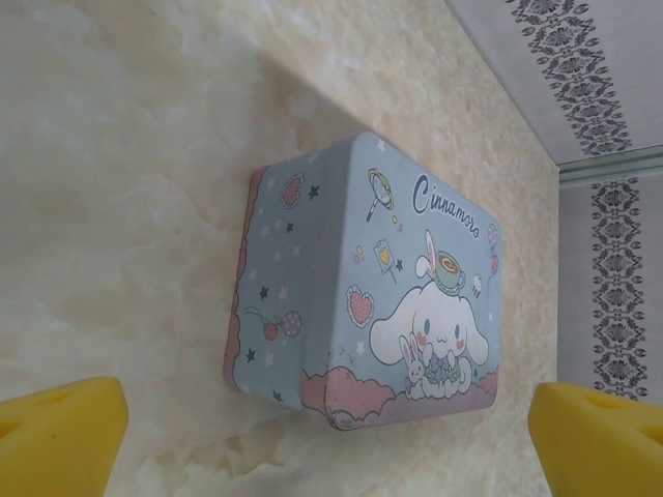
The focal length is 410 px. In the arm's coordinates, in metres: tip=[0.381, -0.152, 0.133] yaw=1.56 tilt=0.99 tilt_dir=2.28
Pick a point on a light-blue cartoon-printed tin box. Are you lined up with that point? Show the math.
Light-blue cartoon-printed tin box: pixel (365, 313)
Where the gripper would land, going straight down: (117, 356)
Gap right in the picture ≈ 0.070 m
Gap up in the picture ≈ 0.019 m
Picture right, in the arm's axes = (cos(yaw), sin(yaw)) = (cos(1.56), sin(1.56)) = (0.011, 1.000)
Picture up, in the arm's axes = (-sin(yaw), cos(yaw)) = (-1.000, 0.011)
Move = gap right · picture right + gap up · picture up = 0.070 · (0.011, 1.000) + 0.019 · (-1.000, 0.011) = (-0.018, 0.070) m
Target = tip + move = (0.381, -0.152) + (-0.018, 0.070) = (0.363, -0.082) m
Length of the move = √((-0.018)² + 0.070²) = 0.072 m
Lined up (within 0.02 m)? 0.072 ≥ 0.02, so no
